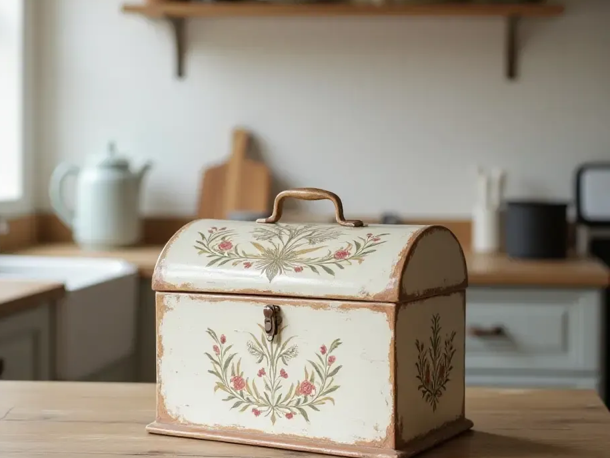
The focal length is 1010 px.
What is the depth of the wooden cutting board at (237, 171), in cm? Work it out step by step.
Edge pixels: (235, 128), (234, 213)
True size ≈ 28.0 cm
Apparent size = √((235 − 234)² + (213 − 128)²) = 85 px
Distance = focal length × true size / apparent size = 1010 × 28.0 / 85 = 332.7 cm
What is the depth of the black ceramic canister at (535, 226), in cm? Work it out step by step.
Edge pixels: (502, 229), (568, 229)
True size ≈ 19.4 cm
Apparent size = 568 − 502 = 66 px
Distance = focal length × true size / apparent size = 1010 × 19.4 / 66 = 296.9 cm
